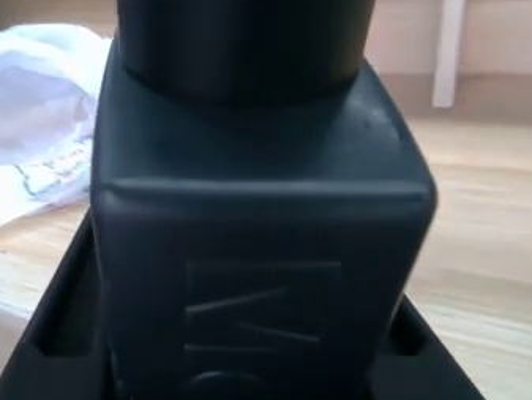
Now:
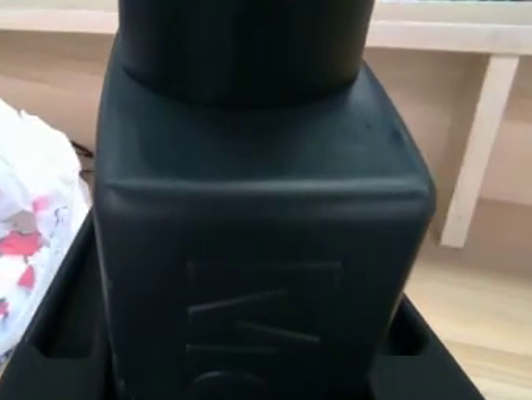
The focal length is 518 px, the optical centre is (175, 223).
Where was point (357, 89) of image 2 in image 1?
on the gripper
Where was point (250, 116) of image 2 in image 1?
on the gripper
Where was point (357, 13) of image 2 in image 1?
on the gripper
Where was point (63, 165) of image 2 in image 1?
hidden
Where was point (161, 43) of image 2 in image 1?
on the gripper
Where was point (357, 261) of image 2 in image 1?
on the gripper
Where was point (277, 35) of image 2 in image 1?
on the gripper
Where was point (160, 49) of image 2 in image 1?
on the gripper
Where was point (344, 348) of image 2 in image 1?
on the gripper
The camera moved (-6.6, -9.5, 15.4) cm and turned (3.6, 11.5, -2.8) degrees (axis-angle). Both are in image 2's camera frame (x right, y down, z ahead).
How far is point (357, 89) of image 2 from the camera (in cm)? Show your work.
In image 1: it moves with the camera, so can't triangulate
Depth by eye ≈ 6.6 cm
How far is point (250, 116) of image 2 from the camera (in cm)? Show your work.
In image 1: it moves with the camera, so can't triangulate
Depth by eye ≈ 6.1 cm
